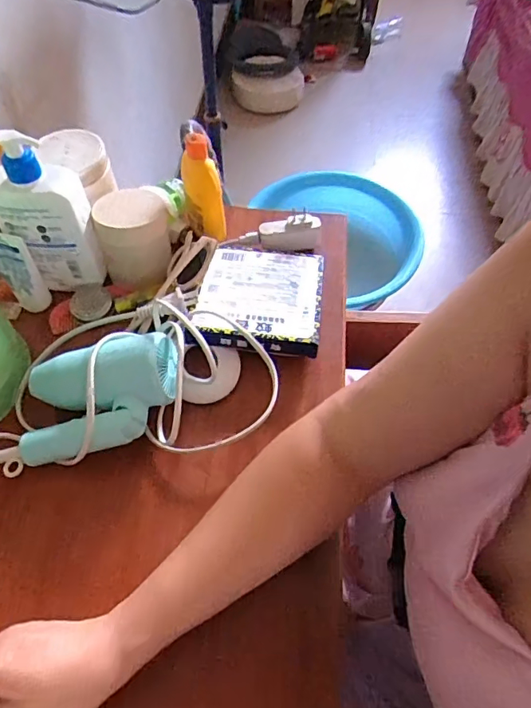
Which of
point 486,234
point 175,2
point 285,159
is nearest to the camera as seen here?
point 175,2

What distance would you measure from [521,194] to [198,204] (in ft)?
4.21

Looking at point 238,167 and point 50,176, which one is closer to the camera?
point 50,176

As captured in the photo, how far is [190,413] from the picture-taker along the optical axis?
499mm

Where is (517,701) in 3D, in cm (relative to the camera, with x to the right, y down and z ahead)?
(13.2, 18.2, 26.1)

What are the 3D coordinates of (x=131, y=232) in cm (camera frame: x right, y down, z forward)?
(-13.8, -12.5, 51.3)

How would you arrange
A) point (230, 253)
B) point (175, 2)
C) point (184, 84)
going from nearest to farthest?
point (230, 253)
point (175, 2)
point (184, 84)

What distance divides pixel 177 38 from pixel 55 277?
906mm

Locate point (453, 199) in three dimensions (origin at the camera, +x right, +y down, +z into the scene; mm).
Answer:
(624, -513, 1654)

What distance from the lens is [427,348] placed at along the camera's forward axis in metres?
0.32

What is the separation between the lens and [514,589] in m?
0.30

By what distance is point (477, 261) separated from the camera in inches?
67.10

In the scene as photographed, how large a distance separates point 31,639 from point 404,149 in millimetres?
2498

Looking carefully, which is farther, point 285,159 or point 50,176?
point 285,159

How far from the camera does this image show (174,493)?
18.14 inches

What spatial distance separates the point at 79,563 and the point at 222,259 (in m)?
0.35

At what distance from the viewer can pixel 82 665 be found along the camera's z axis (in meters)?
0.34

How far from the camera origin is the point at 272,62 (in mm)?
2179

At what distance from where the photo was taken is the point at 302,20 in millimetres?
2274

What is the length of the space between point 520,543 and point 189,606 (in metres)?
0.23

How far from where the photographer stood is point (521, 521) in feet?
0.99

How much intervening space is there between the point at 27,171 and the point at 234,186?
1750 millimetres

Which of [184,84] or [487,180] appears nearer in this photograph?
[184,84]
